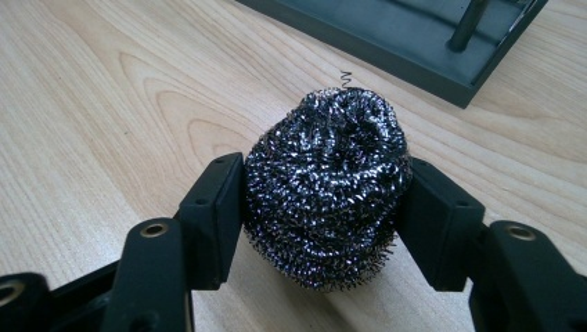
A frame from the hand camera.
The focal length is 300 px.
What distance separates the spot at pixel column 208, row 122 from the steel-wool scouring ball at column 326, row 187?

0.097 m

Looking at this photo, is the spot at pixel column 439, row 22 or the steel-wool scouring ball at column 326, row 187 farther from where the picture was taken?

the spot at pixel column 439, row 22

Let me know the depth of the spot at pixel column 218, row 28.

0.193 m

What is the depth value of the spot at pixel column 403, row 188?

0.085 m

How far is the spot at pixel column 439, row 22 to the spot at pixel column 188, row 39?

0.145 m

